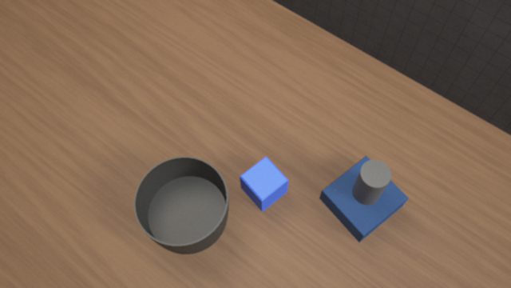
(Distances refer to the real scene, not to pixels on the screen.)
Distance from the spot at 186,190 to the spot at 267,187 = 9 cm
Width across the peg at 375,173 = 3 cm
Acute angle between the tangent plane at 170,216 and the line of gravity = 90°
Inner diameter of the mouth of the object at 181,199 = 8 cm
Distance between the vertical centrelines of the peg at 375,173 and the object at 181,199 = 18 cm
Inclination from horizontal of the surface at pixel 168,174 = 85°
